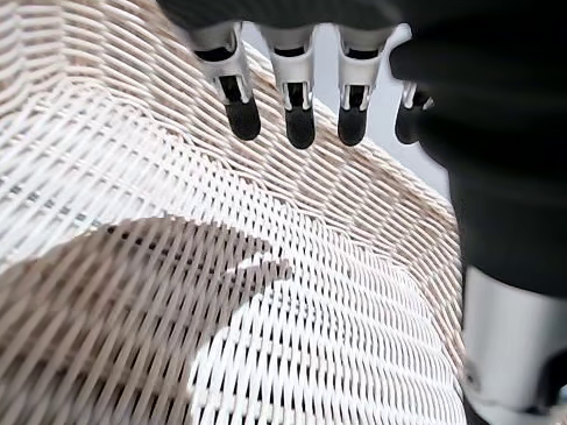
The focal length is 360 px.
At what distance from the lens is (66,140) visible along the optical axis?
0.176 meters

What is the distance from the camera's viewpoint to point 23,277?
4.90 inches

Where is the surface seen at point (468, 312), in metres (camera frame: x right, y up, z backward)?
(0.035, -0.019, -0.066)

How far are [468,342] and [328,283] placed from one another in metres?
0.151

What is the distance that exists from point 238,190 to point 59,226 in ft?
0.340

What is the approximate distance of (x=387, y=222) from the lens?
0.261 meters

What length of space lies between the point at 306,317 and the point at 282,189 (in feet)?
0.300

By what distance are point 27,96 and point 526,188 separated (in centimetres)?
20.5

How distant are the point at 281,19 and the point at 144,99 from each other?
16.4 cm

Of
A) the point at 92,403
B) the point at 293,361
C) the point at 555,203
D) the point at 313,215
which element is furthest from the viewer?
the point at 313,215

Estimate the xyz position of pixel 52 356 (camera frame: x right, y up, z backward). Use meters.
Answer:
(-0.070, -0.044, -0.113)

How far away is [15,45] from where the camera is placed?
0.166m

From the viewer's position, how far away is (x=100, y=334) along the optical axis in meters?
0.125

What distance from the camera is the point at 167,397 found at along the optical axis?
123mm

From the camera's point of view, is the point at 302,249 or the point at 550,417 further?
the point at 302,249

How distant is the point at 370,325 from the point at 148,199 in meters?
0.143

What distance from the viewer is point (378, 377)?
19.0 cm

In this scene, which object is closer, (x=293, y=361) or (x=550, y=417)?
(x=550, y=417)

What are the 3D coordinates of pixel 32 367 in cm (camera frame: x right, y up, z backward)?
(-7.3, -4.5, -10.8)

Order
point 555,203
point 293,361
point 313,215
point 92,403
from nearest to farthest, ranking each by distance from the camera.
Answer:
point 555,203 → point 92,403 → point 293,361 → point 313,215

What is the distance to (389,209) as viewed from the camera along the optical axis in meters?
0.254

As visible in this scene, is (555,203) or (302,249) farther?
(302,249)

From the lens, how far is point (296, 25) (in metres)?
0.079
